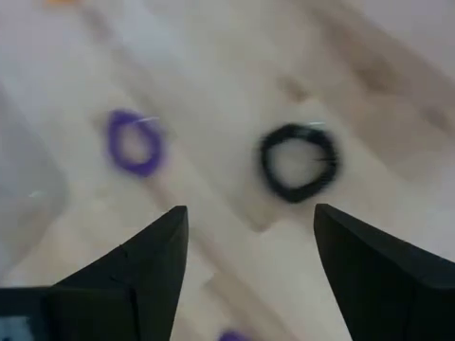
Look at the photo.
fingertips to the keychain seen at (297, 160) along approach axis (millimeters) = 94
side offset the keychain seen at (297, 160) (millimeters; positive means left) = -34
